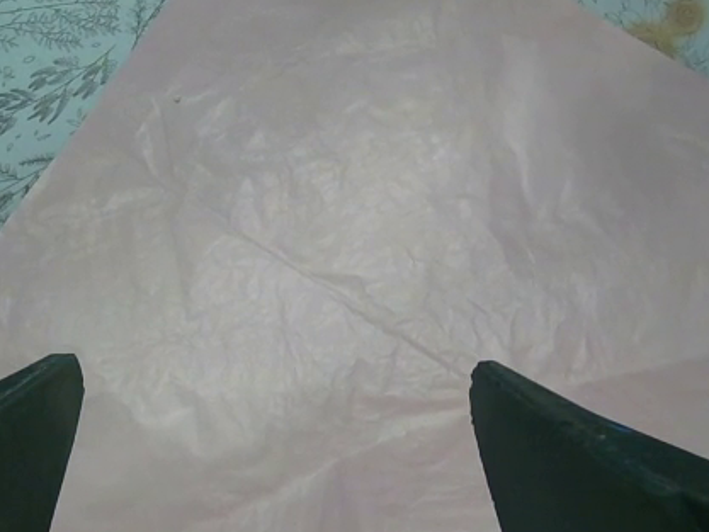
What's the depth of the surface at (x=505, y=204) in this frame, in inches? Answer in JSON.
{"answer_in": 18.8}
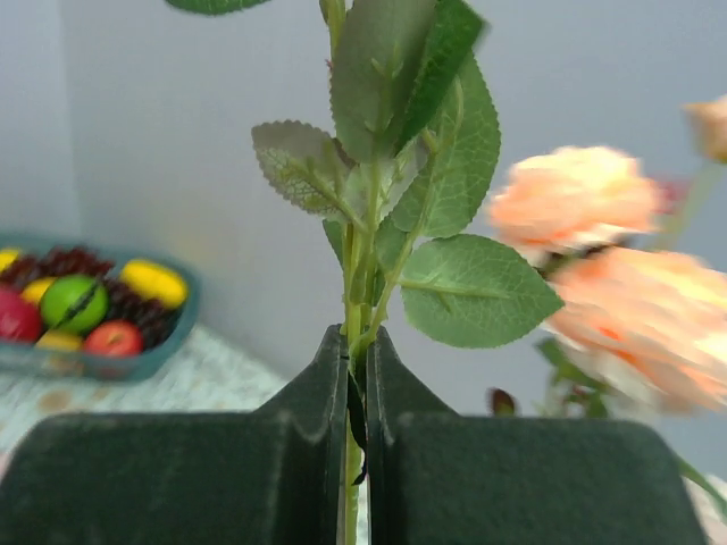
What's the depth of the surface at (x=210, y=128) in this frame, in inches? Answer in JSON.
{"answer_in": 25.0}
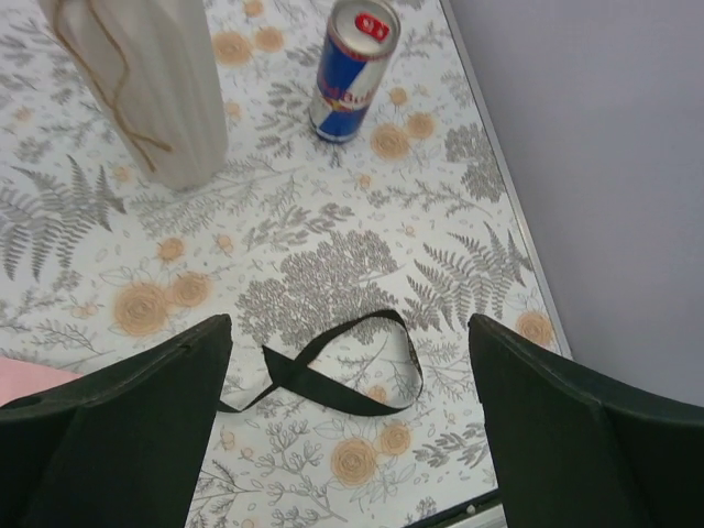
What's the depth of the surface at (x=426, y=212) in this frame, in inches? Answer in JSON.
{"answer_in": 16.9}
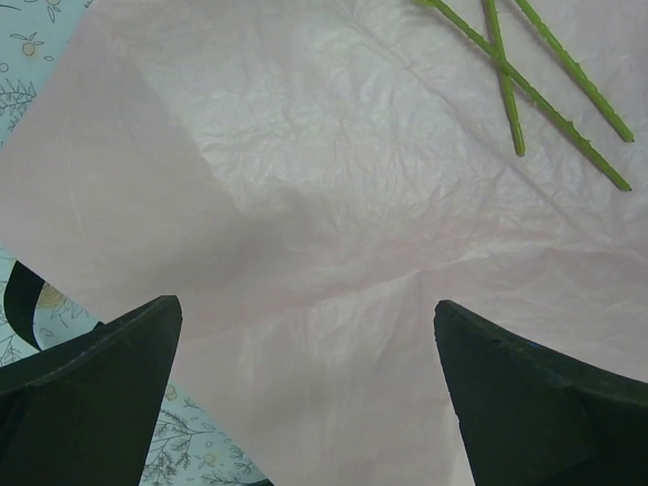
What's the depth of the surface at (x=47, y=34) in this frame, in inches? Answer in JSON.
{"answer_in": 11.0}
